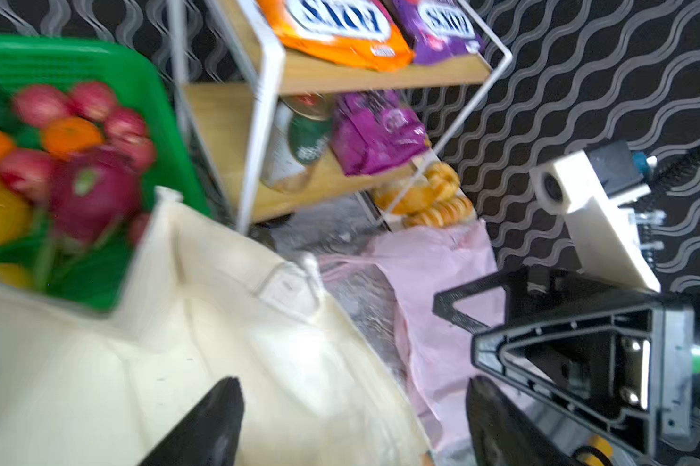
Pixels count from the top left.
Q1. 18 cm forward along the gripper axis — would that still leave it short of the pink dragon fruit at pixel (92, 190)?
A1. yes

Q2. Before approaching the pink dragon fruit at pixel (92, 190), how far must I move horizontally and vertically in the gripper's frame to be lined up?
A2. You'd move 30.0 cm to the left and 5.2 cm down.

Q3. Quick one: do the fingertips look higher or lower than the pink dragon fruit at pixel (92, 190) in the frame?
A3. In the frame, the fingertips appear lower than the pink dragon fruit at pixel (92, 190).

